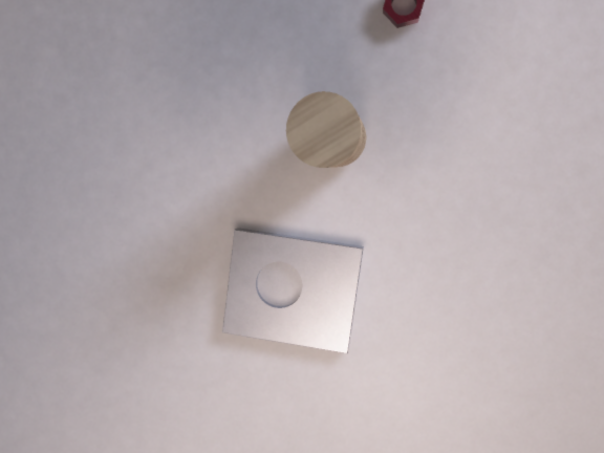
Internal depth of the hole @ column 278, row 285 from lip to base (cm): 0.4
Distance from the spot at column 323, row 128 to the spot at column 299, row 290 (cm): 11.8
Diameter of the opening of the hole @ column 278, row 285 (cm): 2.6
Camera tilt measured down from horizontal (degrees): 81
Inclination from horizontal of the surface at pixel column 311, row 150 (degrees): 0
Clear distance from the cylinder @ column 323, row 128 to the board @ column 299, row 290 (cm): 4.1
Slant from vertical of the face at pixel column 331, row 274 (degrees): 90
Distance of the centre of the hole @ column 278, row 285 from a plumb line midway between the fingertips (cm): 3.6
